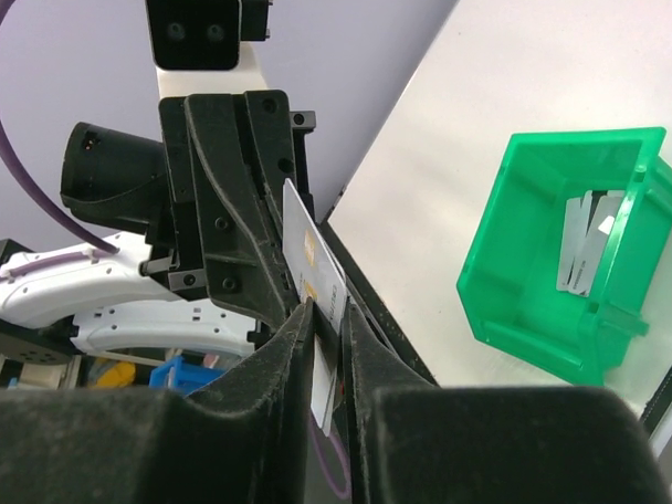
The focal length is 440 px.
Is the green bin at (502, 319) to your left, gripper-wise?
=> No.
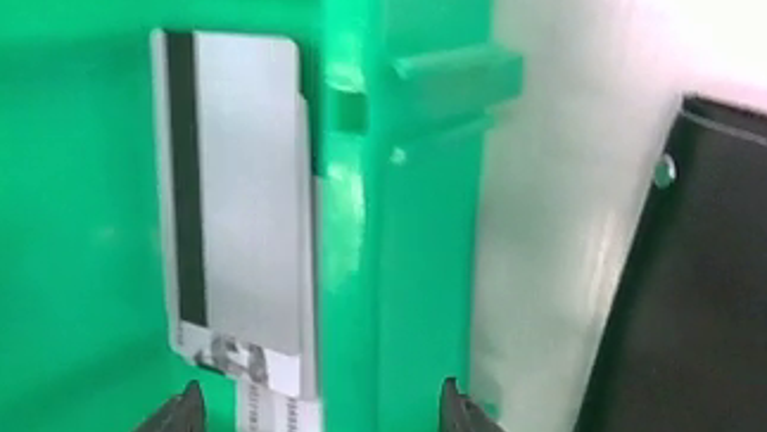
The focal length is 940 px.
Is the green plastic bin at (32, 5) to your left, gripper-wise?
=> Yes.
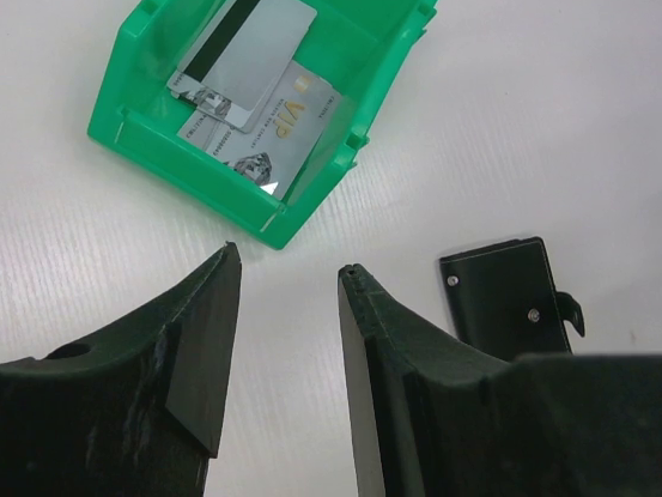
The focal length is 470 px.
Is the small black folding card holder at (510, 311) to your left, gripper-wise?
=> No.
